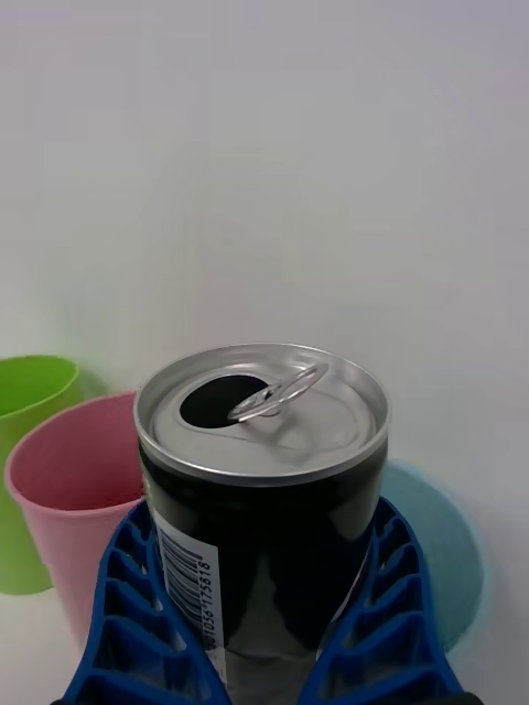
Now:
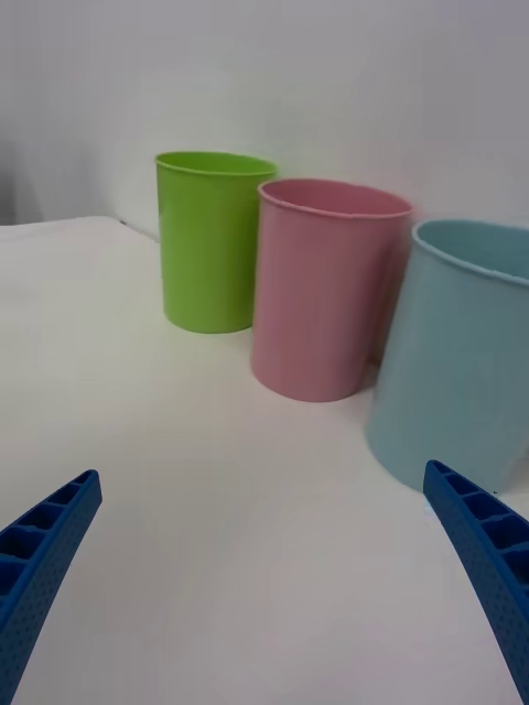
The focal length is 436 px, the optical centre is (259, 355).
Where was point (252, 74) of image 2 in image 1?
[35, 269]
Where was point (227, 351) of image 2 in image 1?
[61, 622]
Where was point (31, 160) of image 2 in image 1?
out of view
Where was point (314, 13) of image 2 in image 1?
[71, 210]
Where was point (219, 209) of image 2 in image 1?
[0, 461]
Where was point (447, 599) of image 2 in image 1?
out of view
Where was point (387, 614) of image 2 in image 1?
out of view
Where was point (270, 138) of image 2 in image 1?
[72, 335]
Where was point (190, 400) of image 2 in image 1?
out of view
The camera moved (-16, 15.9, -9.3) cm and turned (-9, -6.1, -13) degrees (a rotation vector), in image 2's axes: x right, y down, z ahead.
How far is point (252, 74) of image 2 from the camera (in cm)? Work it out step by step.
In image 1: (35, 269)
Lens distortion: too large to triangulate
Estimated depth ≈ 59.0 cm
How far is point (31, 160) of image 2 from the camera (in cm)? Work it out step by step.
In image 1: out of view, so can't triangulate
Estimated depth ≈ 128.3 cm
